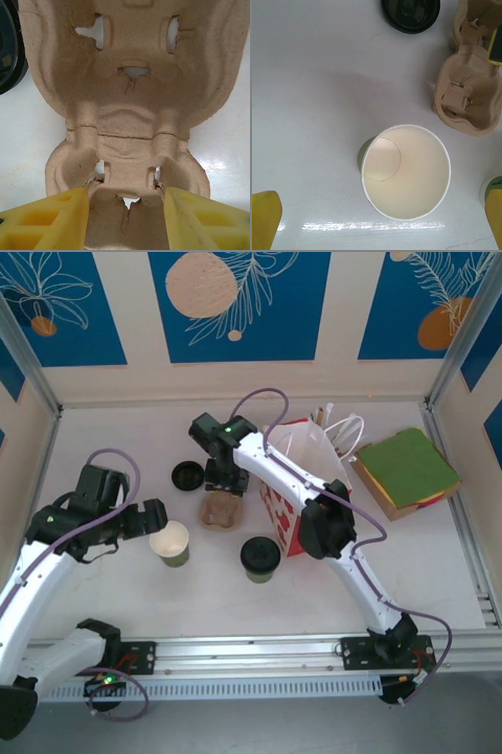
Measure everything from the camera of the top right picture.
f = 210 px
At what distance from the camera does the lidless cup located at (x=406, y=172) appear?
about 272 mm
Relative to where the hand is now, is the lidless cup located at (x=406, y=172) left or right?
right
